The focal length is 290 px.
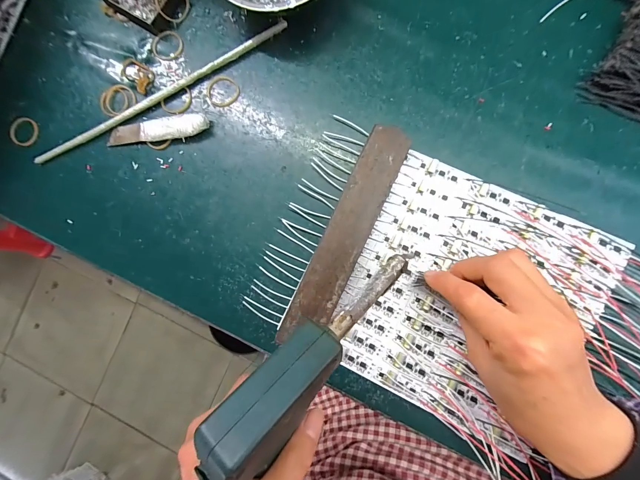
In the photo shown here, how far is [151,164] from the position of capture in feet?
0.914

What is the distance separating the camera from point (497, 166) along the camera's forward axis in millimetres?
255

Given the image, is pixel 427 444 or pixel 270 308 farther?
pixel 427 444

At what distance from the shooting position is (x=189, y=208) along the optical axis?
0.909 feet

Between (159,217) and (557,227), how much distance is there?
34.8cm

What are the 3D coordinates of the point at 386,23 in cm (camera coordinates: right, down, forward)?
(6.0, -19.5, 26.6)

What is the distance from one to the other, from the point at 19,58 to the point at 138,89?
0.129 metres

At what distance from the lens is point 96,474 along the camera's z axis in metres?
1.089

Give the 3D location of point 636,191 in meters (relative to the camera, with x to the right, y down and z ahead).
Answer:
(0.259, -0.039, 0.242)

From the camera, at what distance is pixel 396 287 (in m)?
0.256

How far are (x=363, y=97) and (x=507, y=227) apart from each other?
0.168 metres

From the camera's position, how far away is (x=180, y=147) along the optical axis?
10.95 inches

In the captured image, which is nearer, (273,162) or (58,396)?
(273,162)

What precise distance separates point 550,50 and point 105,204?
0.425 metres

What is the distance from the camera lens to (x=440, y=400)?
247 millimetres

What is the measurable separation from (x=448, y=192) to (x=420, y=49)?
131 millimetres

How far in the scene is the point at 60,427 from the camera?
1167 millimetres

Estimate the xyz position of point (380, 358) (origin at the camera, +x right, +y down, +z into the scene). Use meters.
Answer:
(0.053, 0.103, 0.256)

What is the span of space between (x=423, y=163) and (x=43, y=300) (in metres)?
1.373

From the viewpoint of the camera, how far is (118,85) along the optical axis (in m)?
0.280

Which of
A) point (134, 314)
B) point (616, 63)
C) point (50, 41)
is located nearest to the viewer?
point (616, 63)

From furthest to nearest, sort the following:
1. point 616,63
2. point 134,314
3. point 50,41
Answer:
point 134,314, point 50,41, point 616,63

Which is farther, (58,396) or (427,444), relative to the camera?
(58,396)
